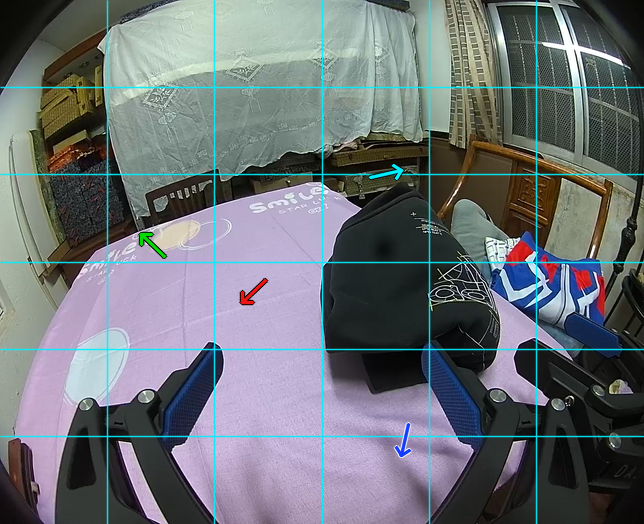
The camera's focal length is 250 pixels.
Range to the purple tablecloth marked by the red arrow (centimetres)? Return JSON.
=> {"answer_cm": 32.4}
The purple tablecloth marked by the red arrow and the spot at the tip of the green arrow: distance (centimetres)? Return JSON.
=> {"answer_cm": 54.5}
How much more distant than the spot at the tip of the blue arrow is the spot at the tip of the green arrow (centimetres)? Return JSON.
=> {"answer_cm": 44.8}
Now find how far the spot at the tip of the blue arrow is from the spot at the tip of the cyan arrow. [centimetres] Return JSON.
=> {"answer_cm": 161.6}
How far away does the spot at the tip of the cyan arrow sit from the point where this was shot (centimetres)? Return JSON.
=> {"answer_cm": 146.3}
